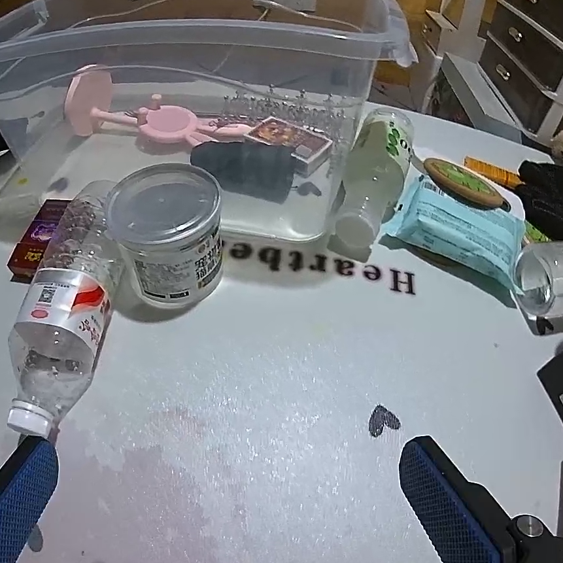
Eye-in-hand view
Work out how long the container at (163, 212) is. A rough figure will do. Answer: about 11 cm
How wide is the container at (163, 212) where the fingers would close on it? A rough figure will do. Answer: about 7 cm
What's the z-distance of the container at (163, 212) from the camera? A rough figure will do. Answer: about 26 cm
